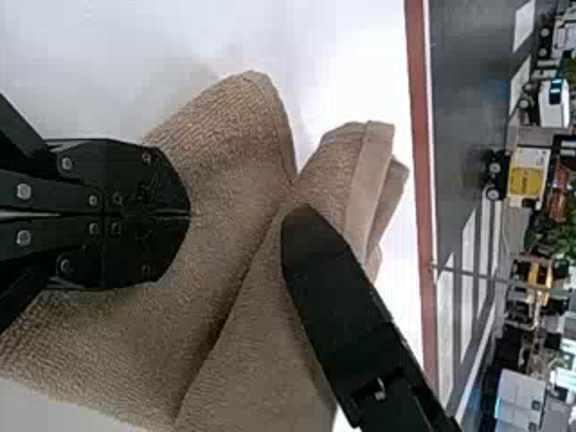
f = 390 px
**Work out how far the towel at [231, 135] is from the camera's viewpoint.
[A] 216mm
[B] 320mm
[C] 145mm**
A

**I'm trying to figure out if point [314, 276] or point [80, 227] is closer to the camera. Which?
[A] point [314, 276]
[B] point [80, 227]**
B

**What distance separates point [168, 198] from the camera?
[A] 1069mm
[B] 182mm
[C] 592mm
[D] 328mm**
B

**Report the depth value at point [114, 38].
[A] 524mm
[B] 372mm
[C] 187mm
[D] 264mm**
C

**distance camera point [123, 22]
[A] 351mm
[B] 189mm**
B

**Give me the depth of point [305, 258].
[A] 73mm
[B] 270mm
[C] 113mm
[D] 175mm**
D

**Give me the depth of point [71, 348].
[A] 259mm
[B] 172mm
[C] 588mm
[D] 390mm**
B

**how far is point [71, 348] from the towel at [231, 135] in real life
[A] 39mm
[B] 125mm
[C] 70mm
[D] 225mm**
B

